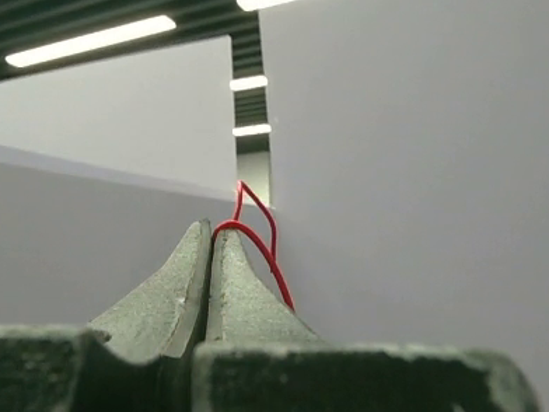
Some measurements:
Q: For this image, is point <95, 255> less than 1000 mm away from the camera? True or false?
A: True.
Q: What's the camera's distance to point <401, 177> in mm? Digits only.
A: 720
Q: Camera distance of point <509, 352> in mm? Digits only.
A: 672
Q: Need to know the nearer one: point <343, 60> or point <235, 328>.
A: point <235, 328>
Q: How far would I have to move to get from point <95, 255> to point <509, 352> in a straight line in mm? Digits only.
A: 489
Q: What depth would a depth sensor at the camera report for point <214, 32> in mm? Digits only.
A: 2628
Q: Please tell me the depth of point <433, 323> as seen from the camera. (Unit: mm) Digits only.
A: 710
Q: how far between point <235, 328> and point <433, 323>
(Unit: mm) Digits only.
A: 673
